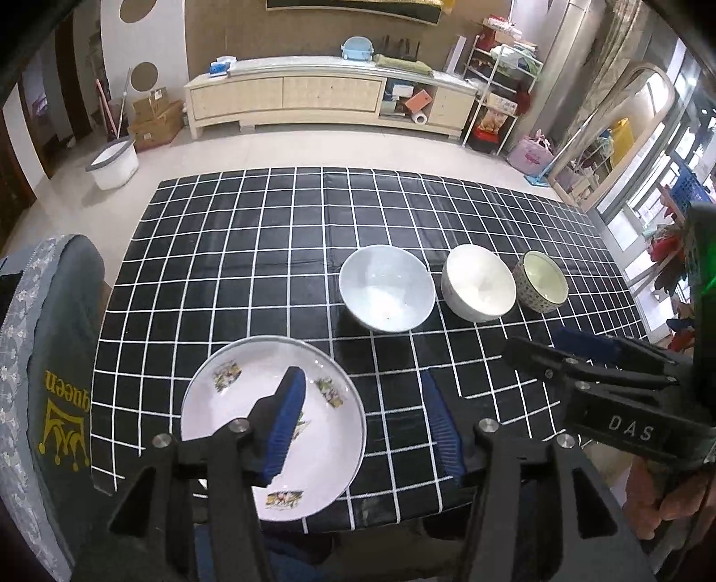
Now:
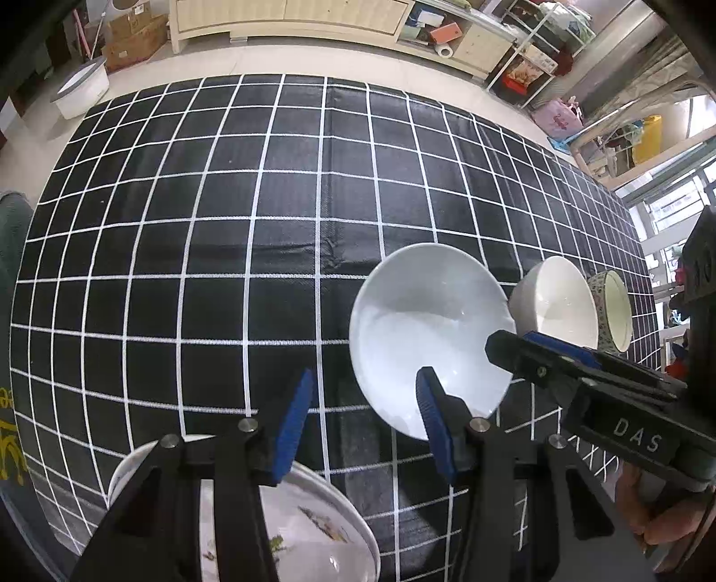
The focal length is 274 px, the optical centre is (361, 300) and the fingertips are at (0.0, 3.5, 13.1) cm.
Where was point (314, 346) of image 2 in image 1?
[325, 306]
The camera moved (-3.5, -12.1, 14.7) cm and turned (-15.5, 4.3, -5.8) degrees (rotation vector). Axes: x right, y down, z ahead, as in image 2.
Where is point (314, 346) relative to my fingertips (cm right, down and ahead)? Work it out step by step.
In image 1: (325, 306)
Lens distortion: small
Without the rotation = (325, 306) rotated by (15.5, -4.3, 5.8) degrees = (306, 225)
Parallax in y = 225 − 346 = -121 px
Pixels from centre = 225 − 300 = -75 px
Depth = (focal length × move down − pixels from centre × move ahead) ÷ parallax = (274 × (-12.1) − (-75) × 14.7) ÷ (-121) = (-3315.4 − (-1102.5)) ÷ (-121) = -2212.9 ÷ (-121) = 18.3 cm
Right of the camera = (x − centre x) × depth ÷ focal length = (314 − 361) × 18.3 ÷ 274 = -3.1 cm
Down from the camera = (y − centre y) × depth ÷ focal length = (346 − 300) × 18.3 ÷ 274 = 3.1 cm
Offset = (right, down, depth) − fingertips = (-3.1, 3.1, 18.3) − (0.0, 3.5, 13.1) = (-3.1, -0.4, 5.2) cm
Would the fingertips close on that exact spot? no
